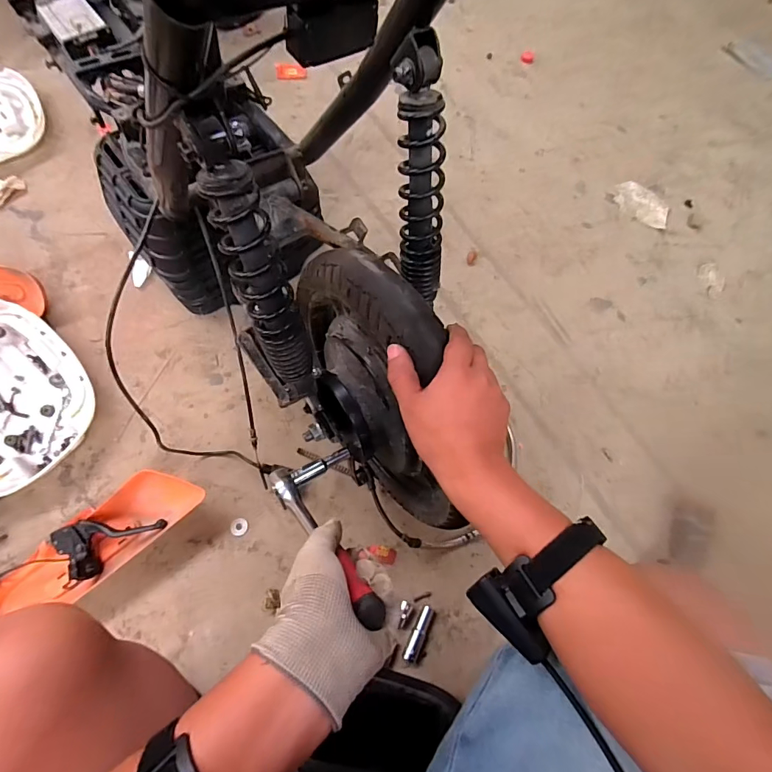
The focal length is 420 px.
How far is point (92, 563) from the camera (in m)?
0.627
